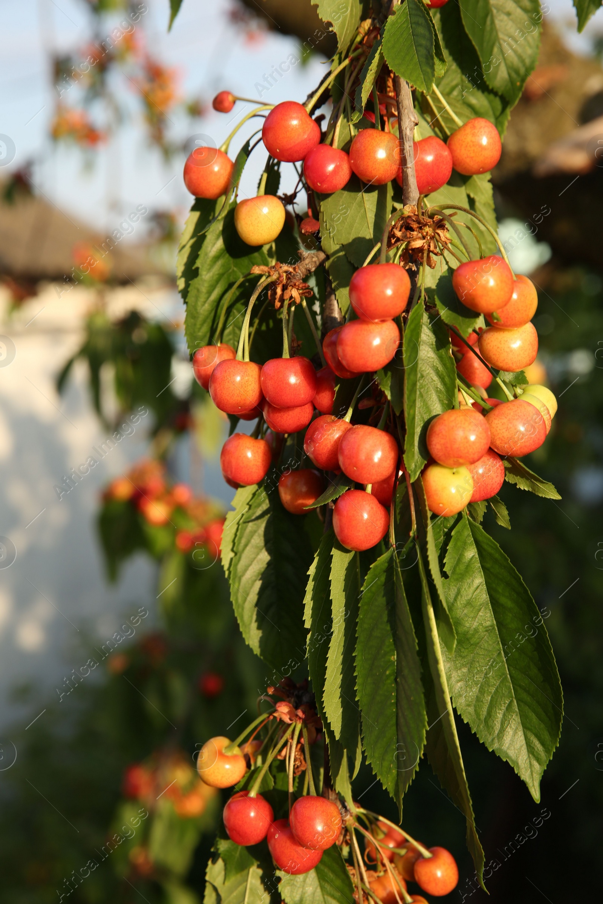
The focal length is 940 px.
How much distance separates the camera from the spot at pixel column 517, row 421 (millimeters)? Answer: Roughly 300 millimeters.
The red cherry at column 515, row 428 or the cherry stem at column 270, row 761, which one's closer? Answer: Should be the red cherry.
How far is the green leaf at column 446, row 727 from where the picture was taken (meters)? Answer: The camera is 0.277 meters from the green leaf at column 446, row 727.
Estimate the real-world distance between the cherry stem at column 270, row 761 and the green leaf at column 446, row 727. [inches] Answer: roughly 3.9 inches
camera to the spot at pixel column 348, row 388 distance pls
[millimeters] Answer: About 322 millimeters.
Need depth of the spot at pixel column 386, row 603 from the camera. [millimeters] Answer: That's 301 millimeters.
